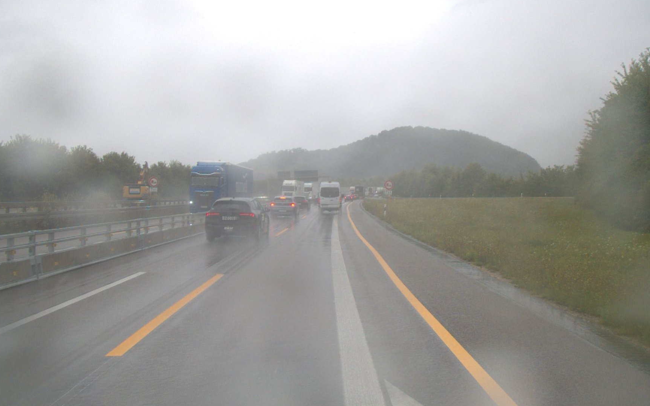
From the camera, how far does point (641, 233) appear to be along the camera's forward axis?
2610cm

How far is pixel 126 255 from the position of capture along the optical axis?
15.9 meters

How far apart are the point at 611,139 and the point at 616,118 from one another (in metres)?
1.77

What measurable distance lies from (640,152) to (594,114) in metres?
18.7

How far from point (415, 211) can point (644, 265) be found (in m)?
32.2

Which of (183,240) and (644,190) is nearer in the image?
(183,240)

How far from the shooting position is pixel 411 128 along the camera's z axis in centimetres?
4746

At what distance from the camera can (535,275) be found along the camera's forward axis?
11.2 meters

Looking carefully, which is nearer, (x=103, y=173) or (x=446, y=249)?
(x=446, y=249)

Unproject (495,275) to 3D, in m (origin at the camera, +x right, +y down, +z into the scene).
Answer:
(3.56, 1.45, 12.63)

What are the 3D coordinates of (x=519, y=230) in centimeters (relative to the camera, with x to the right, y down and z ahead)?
(909, 122, 2824)

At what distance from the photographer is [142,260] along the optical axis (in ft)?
54.0

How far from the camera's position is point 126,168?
46.9 metres

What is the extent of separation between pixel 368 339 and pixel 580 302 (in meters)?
4.04

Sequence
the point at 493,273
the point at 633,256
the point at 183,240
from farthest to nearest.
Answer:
the point at 183,240 → the point at 633,256 → the point at 493,273

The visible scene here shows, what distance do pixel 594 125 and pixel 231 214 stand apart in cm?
4037

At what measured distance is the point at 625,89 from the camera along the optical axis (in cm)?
4083

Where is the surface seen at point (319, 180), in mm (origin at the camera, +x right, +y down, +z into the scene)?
(-469, -1744, 48215)

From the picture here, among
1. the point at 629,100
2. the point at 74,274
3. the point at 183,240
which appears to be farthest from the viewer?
the point at 629,100

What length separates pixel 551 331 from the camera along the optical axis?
6981 mm

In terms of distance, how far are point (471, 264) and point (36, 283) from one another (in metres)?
9.44

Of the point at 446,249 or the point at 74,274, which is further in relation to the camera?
the point at 446,249

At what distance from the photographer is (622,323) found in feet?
24.9
